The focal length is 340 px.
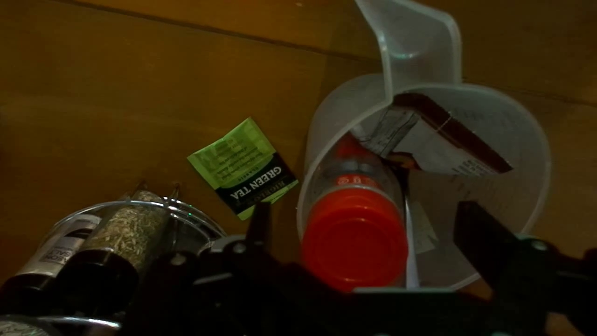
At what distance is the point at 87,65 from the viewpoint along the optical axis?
0.26 metres

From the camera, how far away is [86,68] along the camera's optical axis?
0.26m

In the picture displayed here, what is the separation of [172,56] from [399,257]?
21.6 centimetres

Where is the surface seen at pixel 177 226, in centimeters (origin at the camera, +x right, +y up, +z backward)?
(-11.1, -5.1, -30.8)

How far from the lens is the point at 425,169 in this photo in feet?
0.70

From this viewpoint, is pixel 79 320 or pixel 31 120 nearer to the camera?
pixel 79 320

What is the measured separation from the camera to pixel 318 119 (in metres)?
0.25

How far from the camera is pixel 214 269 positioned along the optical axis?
0.11 meters

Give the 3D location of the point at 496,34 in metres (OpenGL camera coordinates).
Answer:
(0.151, 0.105, -0.265)

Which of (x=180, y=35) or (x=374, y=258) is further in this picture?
(x=180, y=35)

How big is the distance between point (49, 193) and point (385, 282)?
29.7 cm

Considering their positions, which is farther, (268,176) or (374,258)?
(268,176)

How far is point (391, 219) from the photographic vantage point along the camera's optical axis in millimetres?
163

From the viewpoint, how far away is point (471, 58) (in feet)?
0.89

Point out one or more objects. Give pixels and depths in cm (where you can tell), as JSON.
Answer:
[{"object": "jug", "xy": [506, 206]}, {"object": "red container", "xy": [357, 238], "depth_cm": 16.6}]

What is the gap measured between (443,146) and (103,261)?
218 mm

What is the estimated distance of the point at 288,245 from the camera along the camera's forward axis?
33.8 centimetres

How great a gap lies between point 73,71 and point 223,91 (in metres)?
0.11
